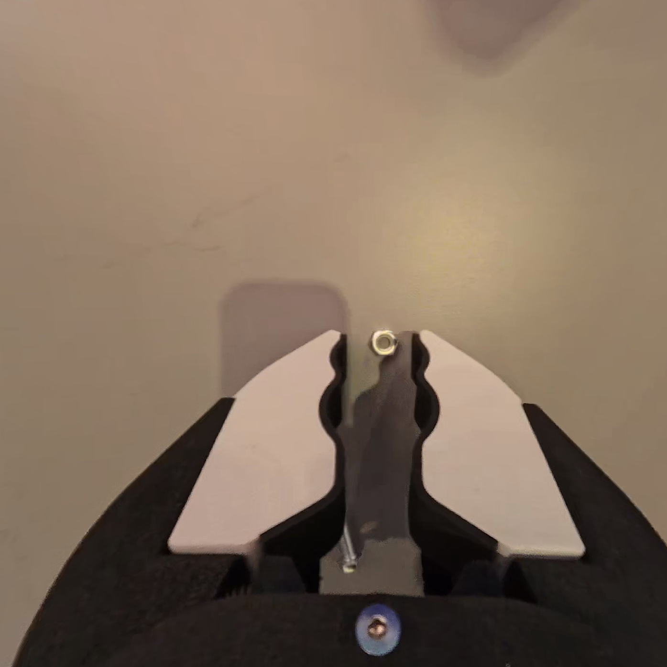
**What is the depth value of point (290,441)?**
3.3 inches

**What is the depth value of point (524,479)?**
2.7 inches

**What is the depth value of point (502,90)?**
5.4 inches

**What is the depth value of point (485,160)?**
5.5 inches

**What is the depth value of point (14,105)?**
6.2 inches

**What is the depth value of point (490,376)?**
3.9 inches

**Let me know the depth of point (137,140).**
6.0 inches

**If I drew a straight line from point (137,140) to point (485,160), how long would it be?**
4.9 inches

